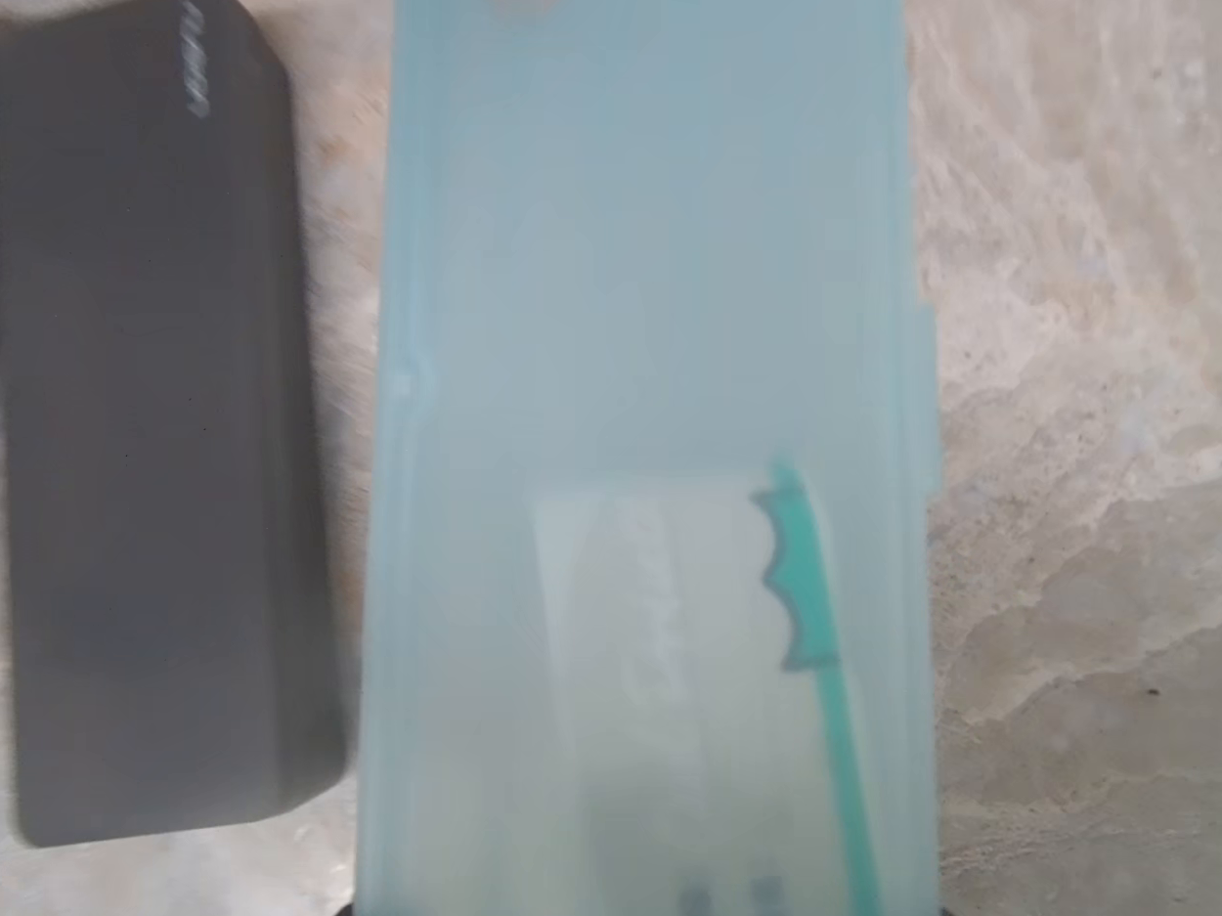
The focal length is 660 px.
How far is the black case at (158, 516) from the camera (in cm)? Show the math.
Physical span ≈ 19.8 cm
Opposite edges: (115, 4), (185, 827)
Apparent span = √((185 - 115)² + (827 - 4)²) = 826 px
Distance from the camera = focal length × physical span / apparent span = 660 × 19.8 / 826 = 15.8 cm
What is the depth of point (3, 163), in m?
0.174
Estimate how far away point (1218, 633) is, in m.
0.152
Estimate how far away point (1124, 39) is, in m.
0.166
